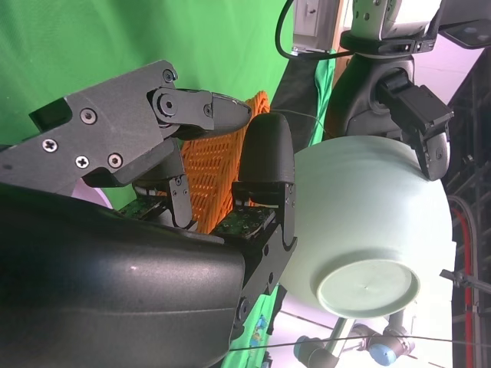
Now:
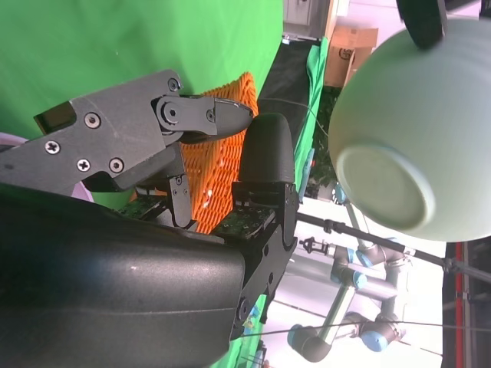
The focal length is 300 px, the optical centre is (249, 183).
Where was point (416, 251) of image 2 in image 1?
hidden
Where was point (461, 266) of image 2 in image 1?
[472, 280]
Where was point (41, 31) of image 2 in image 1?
[75, 59]
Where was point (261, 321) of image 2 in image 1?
[268, 332]
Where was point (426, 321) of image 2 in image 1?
[435, 336]
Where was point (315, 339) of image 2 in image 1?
[322, 351]
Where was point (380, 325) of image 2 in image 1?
[389, 339]
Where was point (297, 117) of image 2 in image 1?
[305, 128]
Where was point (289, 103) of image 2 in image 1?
[297, 115]
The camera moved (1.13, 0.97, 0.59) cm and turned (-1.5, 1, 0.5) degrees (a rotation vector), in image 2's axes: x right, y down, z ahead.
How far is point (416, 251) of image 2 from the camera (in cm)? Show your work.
Same point in image 1: hidden, so can't triangulate
Estimated depth ~ 86.3 cm
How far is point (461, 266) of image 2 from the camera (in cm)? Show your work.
Same point in image 1: (472, 280)
Lens distortion: small
Without the rotation = (472, 280) rotated by (1.5, -1, -0.5) degrees = (463, 268)
Parallax in x = 463 - 461 = 2 px, too small to triangulate
Estimated depth ~ 85.6 cm
